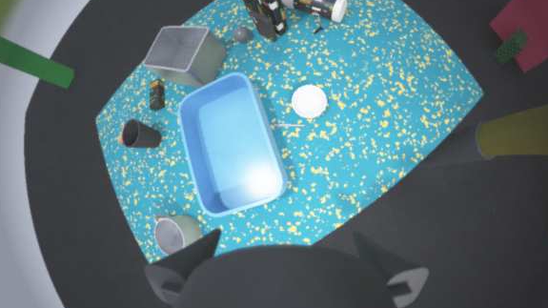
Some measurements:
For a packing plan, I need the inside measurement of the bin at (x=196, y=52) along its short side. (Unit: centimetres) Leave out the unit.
10.2
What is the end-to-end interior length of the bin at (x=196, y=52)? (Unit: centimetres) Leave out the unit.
14.6
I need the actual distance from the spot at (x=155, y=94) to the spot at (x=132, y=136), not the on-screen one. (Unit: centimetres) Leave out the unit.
11.9
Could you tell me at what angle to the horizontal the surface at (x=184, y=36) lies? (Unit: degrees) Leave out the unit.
90
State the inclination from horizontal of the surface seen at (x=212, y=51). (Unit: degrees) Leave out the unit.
90
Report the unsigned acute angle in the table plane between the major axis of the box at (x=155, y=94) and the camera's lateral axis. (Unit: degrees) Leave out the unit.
76
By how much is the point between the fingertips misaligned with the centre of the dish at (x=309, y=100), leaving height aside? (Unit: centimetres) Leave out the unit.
17.7
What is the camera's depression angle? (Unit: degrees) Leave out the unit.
77
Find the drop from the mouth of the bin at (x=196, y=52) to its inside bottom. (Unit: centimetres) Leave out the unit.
9.2
